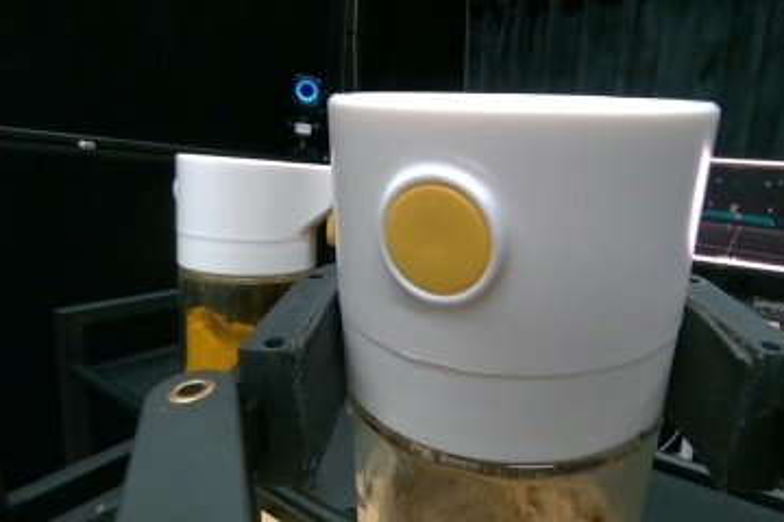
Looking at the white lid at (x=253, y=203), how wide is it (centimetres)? 5.2 centimetres
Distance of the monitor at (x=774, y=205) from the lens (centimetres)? 145.4 centimetres
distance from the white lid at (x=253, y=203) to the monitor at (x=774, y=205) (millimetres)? 1667 millimetres
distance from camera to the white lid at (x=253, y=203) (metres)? 0.173 metres
